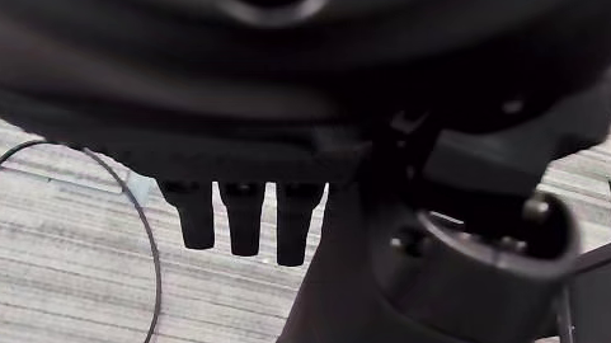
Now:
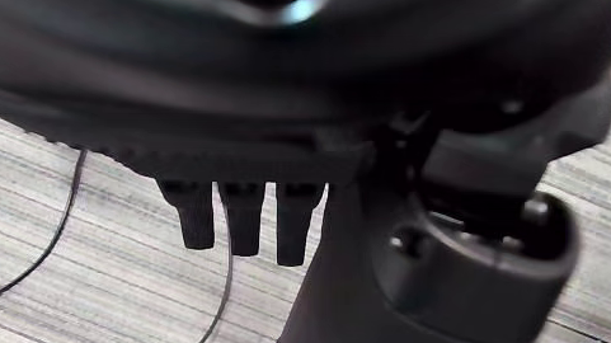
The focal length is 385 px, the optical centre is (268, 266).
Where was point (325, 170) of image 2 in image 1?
on the gripper
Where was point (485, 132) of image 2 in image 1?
on the gripper
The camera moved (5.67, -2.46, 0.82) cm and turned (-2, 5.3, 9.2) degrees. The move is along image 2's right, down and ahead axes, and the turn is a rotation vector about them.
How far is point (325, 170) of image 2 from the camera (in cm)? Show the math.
Match in image 1: it moves with the camera, so can't triangulate
Estimated depth ≈ 6.5 cm
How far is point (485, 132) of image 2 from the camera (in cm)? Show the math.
Match in image 1: it moves with the camera, so can't triangulate
Estimated depth ≈ 5.5 cm
